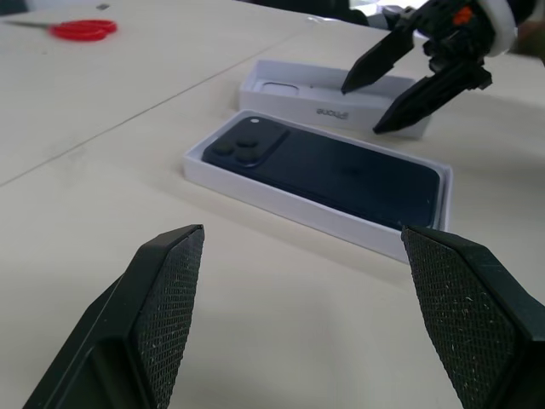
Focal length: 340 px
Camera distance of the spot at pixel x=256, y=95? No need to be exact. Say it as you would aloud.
Thirty-two centimetres.
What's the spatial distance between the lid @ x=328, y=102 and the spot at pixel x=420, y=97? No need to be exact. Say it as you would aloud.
Eight centimetres.
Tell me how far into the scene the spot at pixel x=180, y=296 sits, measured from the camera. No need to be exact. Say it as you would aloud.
Eight centimetres.
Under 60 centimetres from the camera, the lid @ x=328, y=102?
Yes.
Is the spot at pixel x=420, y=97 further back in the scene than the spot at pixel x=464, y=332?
Yes.
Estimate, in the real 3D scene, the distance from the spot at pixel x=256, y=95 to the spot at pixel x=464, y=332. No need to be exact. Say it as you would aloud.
Twenty-eight centimetres.
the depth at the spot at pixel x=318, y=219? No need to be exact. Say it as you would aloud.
Twenty centimetres.
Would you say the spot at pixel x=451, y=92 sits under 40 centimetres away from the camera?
Yes.
